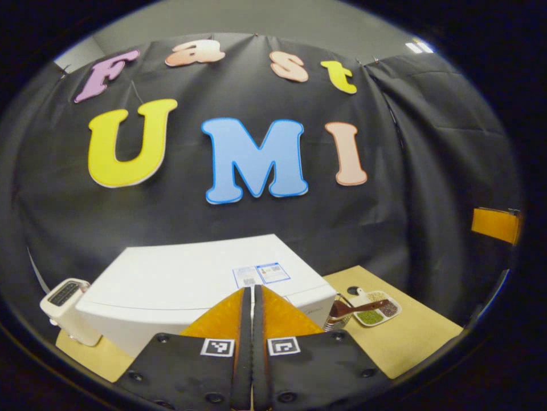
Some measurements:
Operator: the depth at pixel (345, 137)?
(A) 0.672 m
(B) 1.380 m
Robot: (A)
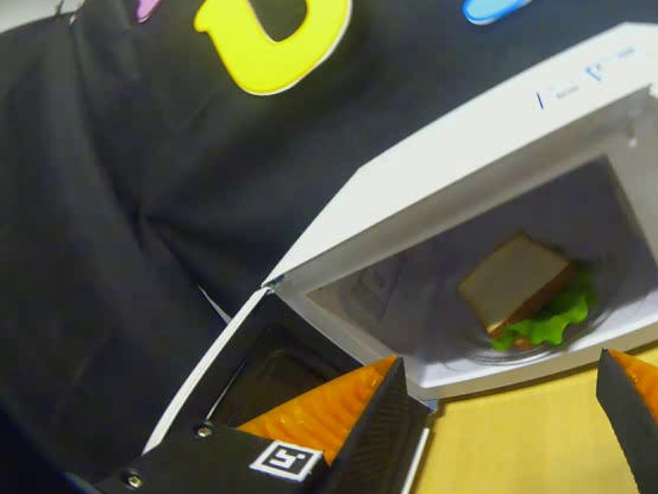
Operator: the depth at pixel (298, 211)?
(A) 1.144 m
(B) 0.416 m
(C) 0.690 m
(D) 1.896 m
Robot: (C)
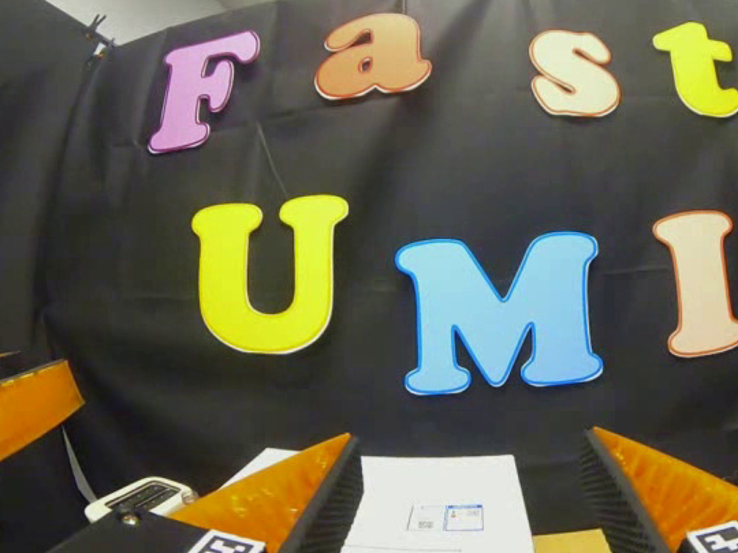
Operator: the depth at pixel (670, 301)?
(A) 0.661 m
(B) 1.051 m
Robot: (A)
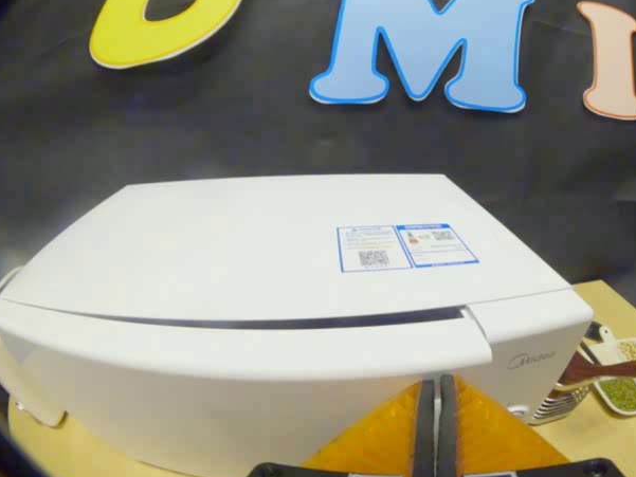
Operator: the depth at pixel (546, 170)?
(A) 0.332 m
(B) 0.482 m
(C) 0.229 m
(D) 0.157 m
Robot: (B)
